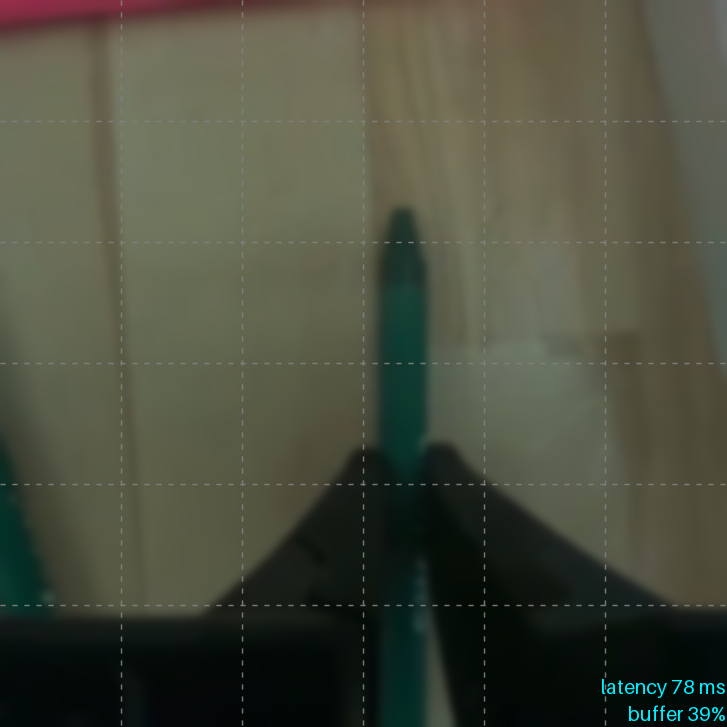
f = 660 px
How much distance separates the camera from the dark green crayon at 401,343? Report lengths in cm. 9.5
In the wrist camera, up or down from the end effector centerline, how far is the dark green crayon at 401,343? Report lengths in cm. 2.6 up
